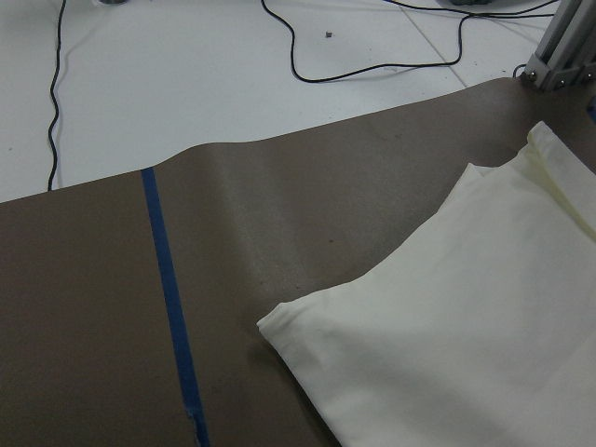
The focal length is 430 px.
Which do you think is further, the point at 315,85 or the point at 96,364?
the point at 315,85

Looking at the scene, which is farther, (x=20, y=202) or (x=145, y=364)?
(x=20, y=202)

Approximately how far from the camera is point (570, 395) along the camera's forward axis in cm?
26.4

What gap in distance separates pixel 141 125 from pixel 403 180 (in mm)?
347

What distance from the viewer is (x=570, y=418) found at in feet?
0.842

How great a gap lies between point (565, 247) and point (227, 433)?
27.2 centimetres

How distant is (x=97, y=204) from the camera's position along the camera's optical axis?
1.120 feet

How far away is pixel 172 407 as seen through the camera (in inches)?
10.25

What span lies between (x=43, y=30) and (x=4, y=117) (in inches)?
7.30

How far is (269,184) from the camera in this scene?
35.3 cm

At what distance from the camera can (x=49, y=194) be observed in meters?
0.346

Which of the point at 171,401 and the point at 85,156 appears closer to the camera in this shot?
the point at 171,401

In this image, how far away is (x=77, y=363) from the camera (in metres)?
0.274

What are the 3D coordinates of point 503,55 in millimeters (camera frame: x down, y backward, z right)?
(-244, -617, 293)

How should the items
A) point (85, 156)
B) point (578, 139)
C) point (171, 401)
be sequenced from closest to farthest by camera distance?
1. point (171, 401)
2. point (578, 139)
3. point (85, 156)

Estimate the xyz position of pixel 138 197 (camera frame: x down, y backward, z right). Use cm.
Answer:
(-2.2, -34.5, -12.8)

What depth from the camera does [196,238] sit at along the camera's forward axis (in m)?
0.325

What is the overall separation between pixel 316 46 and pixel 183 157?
0.352 m

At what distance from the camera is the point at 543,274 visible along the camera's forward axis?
310 mm

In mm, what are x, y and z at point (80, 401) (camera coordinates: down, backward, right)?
(106, -261, -132)

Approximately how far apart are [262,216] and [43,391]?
18.3cm

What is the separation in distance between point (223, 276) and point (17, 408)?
14.6 cm

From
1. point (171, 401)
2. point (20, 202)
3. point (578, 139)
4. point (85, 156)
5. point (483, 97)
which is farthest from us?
point (85, 156)
